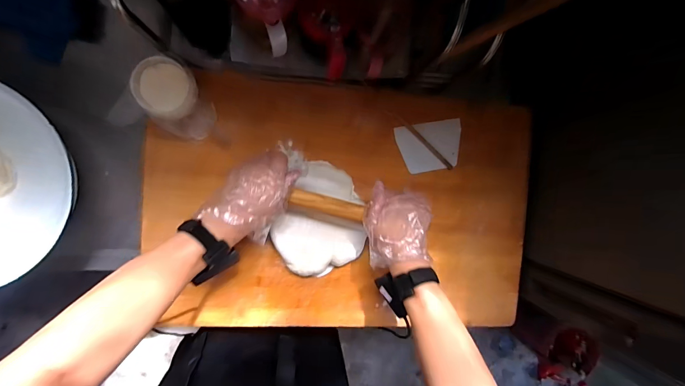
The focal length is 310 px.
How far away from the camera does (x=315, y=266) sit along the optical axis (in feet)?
1.758

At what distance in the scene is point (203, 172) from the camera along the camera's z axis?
0.543 meters

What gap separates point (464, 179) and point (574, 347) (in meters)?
1.247

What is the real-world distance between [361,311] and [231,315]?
0.235 metres

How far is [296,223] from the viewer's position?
536 millimetres

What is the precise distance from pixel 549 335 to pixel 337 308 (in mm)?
1270

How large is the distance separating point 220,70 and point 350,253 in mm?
378

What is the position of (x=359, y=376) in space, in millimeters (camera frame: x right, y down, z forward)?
(82, 913, 1563)

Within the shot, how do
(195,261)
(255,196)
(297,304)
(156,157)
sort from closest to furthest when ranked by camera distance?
(195,261) → (255,196) → (156,157) → (297,304)

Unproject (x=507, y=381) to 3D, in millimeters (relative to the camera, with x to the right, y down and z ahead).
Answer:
(863, 986, 1638)

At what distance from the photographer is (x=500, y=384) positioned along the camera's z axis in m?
1.638

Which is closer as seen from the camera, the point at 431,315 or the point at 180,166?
the point at 431,315

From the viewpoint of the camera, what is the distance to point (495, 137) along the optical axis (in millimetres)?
617

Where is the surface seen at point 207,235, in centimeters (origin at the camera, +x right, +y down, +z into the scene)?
(-16.8, 5.3, 39.1)

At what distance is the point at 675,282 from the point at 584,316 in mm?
212

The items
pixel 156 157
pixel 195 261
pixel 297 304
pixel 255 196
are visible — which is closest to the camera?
pixel 195 261

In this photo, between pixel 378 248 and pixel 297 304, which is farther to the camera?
pixel 297 304

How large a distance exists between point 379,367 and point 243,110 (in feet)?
4.845

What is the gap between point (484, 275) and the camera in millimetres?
625

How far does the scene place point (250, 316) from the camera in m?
0.563

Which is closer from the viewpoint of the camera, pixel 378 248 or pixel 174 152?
pixel 378 248

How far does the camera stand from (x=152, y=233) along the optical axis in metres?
0.527

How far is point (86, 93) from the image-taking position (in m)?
0.548
